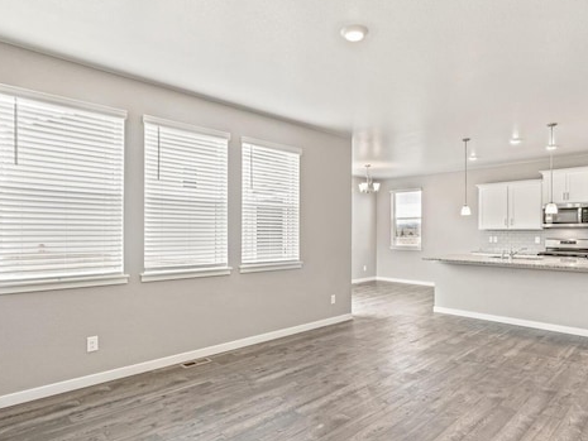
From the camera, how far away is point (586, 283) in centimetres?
471

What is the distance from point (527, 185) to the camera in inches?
280

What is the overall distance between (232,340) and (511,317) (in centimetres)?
392

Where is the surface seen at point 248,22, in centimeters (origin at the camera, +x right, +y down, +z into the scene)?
(-29, -133, 271)

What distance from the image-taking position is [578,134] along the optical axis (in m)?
5.33

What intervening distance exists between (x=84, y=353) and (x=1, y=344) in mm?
571

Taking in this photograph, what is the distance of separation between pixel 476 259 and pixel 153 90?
482cm

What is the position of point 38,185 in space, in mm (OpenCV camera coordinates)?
(-1974, -272, 3263)

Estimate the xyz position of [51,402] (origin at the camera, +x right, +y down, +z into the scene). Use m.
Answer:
(-1.85, 1.40, 3.17)

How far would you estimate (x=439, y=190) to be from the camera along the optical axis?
356 inches

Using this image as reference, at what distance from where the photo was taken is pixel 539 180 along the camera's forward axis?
6998 mm

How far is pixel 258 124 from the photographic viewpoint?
4.75m

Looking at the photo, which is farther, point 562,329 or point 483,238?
point 483,238

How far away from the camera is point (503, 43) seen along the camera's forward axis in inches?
111

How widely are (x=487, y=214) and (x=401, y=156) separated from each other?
230 centimetres

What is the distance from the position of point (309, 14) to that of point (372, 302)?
5512 mm

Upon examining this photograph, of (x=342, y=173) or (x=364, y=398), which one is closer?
(x=364, y=398)

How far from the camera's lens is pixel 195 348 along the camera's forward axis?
13.6 feet

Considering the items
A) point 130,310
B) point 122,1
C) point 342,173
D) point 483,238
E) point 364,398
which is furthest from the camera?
point 483,238

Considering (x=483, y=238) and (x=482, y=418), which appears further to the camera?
(x=483, y=238)

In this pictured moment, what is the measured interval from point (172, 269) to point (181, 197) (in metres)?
0.72

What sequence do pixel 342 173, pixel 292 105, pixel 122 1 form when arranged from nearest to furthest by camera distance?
pixel 122 1 → pixel 292 105 → pixel 342 173

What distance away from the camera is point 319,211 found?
5.40m
